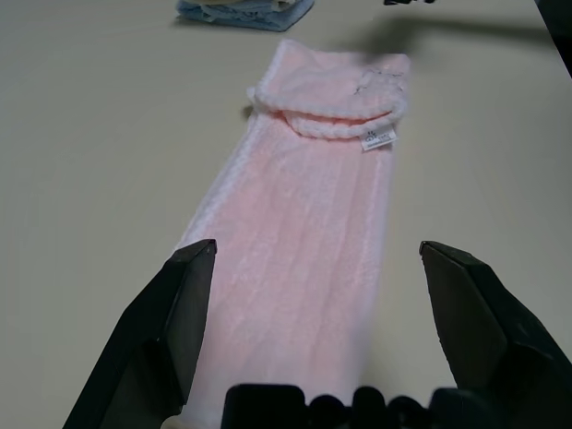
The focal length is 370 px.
I need to know which of point (244, 143) and point (74, 234) is farther from the camera.
point (244, 143)
distance from camera to point (245, 142) in cm?
28.8
Depth-wise, the small white tag at (379, 138) or point (492, 392): which comes first?
point (492, 392)
What's the distance from my viewpoint to point (221, 387) in cm?
17.2
